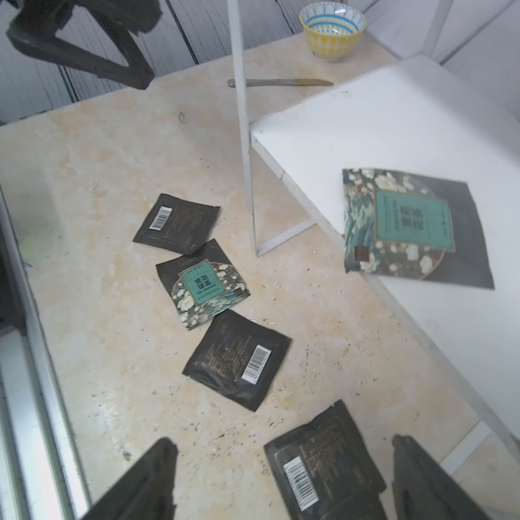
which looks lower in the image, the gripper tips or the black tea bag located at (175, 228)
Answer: The gripper tips
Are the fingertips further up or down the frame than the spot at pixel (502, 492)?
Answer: Up
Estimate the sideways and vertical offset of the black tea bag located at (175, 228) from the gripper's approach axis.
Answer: Left: 0.143 meters, down: 0.026 meters
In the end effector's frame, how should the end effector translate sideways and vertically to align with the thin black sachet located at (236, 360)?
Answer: Left: 0.053 meters, down: 0.115 meters
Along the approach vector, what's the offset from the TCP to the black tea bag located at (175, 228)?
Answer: About 0.290 meters
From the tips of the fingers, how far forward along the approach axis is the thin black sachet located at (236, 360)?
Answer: About 0.167 meters
